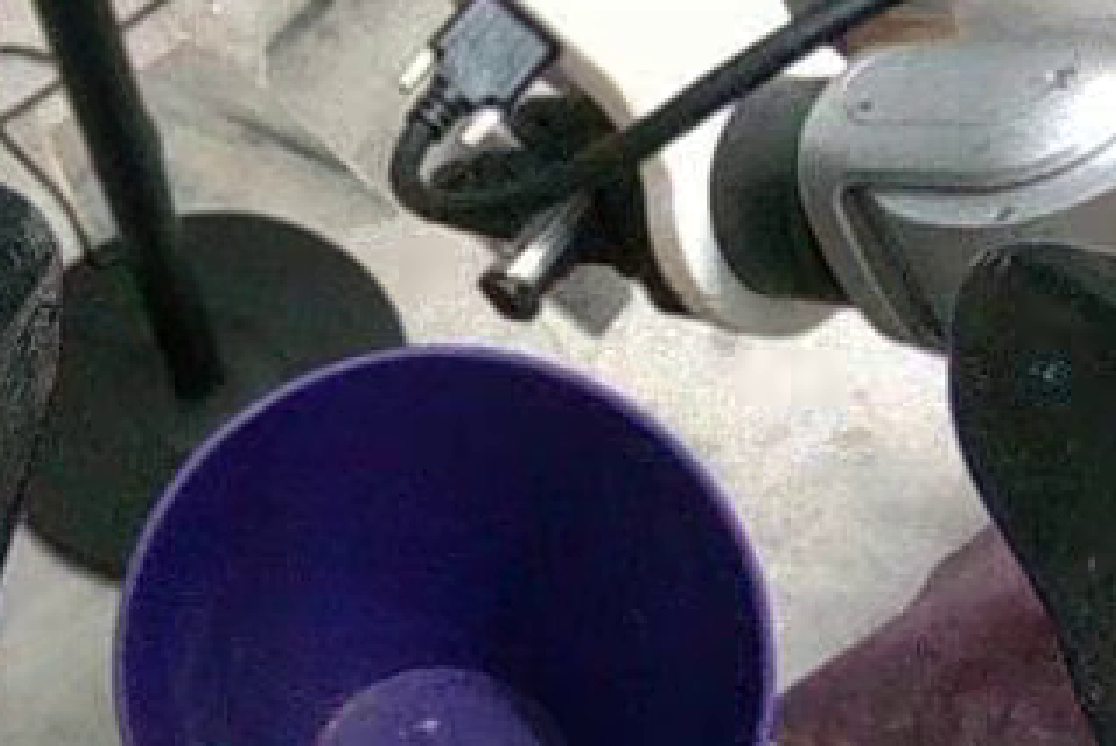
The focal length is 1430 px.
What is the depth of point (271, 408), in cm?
64.1
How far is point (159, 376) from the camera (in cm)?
95.0
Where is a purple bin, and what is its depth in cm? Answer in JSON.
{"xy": [449, 628], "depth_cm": 81.4}
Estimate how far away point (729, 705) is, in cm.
60.8
